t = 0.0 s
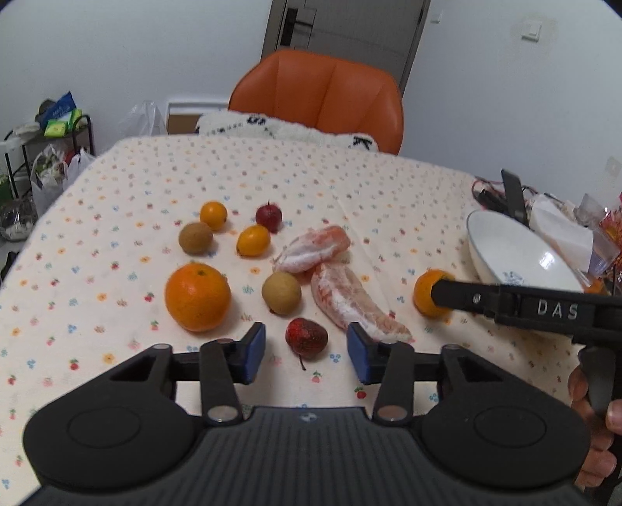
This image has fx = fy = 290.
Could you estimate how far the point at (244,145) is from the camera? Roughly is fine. 41 centimetres.
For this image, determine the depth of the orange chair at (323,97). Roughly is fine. 73 centimetres.
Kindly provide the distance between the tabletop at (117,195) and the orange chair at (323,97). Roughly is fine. 66 centimetres.
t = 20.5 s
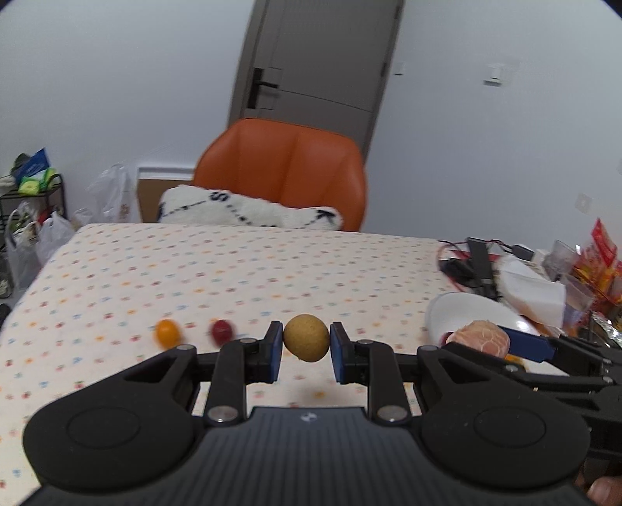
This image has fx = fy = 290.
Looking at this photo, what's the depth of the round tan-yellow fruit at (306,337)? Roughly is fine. 15 centimetres.
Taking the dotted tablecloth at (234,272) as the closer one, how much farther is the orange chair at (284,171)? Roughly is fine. 44 centimetres.
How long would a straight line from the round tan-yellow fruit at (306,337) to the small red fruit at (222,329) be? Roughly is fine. 12 centimetres.
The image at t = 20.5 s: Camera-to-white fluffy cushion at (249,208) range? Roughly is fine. 71 centimetres.
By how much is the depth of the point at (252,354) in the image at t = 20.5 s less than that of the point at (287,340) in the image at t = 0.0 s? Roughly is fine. 6 centimetres.
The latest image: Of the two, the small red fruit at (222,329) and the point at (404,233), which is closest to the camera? The small red fruit at (222,329).
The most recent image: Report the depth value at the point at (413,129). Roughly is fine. 134 centimetres.
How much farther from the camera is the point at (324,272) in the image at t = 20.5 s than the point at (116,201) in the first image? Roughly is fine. 15 centimetres.
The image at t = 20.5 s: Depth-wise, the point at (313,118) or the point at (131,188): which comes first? The point at (131,188).
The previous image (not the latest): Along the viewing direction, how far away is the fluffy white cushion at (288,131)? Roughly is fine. 68 centimetres.
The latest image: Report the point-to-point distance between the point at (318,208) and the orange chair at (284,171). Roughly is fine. 17 centimetres.
